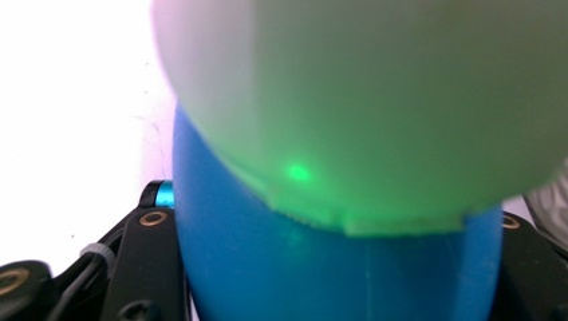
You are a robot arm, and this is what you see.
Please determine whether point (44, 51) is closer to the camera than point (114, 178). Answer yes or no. no
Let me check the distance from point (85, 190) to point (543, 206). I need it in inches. 19.3 inches
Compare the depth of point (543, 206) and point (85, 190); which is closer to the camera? point (85, 190)
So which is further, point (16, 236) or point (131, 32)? point (131, 32)
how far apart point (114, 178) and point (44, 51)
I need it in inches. 6.4 inches
